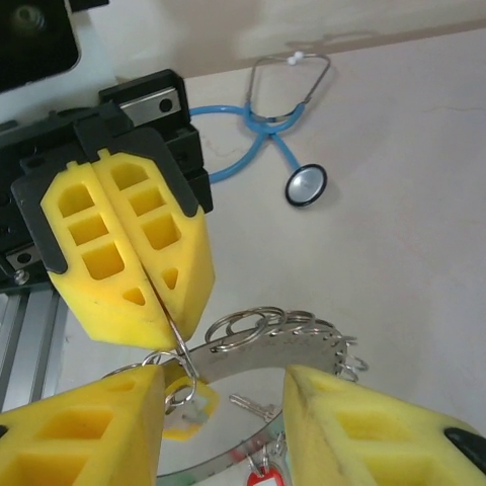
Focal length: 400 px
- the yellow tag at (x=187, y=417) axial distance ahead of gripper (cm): 2.3
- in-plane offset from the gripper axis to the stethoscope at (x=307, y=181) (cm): right: 8.1, down: 4.7
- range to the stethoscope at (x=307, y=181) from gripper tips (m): 0.315
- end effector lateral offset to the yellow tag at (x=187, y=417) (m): left: 0.012
